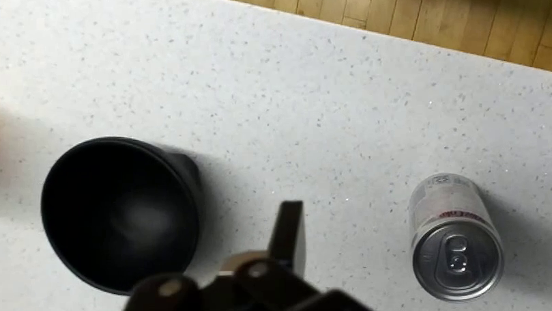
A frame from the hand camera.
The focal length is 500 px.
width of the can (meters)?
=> 0.050 metres
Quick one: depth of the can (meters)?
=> 0.298 metres
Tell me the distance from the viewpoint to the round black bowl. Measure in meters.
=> 0.410 metres
